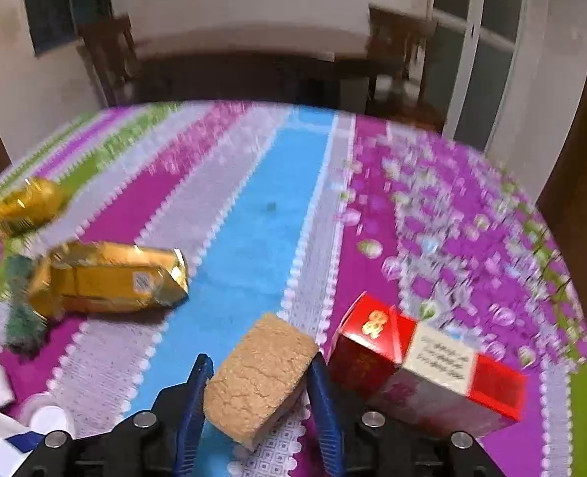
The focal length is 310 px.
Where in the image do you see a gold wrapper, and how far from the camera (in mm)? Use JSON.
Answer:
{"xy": [110, 284], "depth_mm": 158}

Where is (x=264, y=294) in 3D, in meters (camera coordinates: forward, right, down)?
(0.193, -0.019, 0.035)

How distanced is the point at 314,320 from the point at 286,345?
0.229 feet

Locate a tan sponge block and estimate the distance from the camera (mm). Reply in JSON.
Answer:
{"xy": [260, 384], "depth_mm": 102}

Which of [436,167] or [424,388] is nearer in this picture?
[424,388]

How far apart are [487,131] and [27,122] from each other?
9.547 ft

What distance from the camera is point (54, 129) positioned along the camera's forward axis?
3.906 feet

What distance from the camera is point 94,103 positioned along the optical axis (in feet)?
4.780

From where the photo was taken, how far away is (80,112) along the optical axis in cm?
136.3

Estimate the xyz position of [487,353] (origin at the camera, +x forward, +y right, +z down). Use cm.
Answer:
(17.1, 13.8, 7.3)

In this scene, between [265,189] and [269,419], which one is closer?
[269,419]

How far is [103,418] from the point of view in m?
0.122

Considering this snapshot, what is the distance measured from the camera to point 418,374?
105 millimetres

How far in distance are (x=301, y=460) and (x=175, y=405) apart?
0.275 ft

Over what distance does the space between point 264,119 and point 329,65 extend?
0.514m

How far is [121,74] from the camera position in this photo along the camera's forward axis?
146.2 centimetres

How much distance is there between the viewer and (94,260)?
0.159 m

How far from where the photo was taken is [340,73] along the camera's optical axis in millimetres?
800

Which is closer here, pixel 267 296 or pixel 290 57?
pixel 267 296
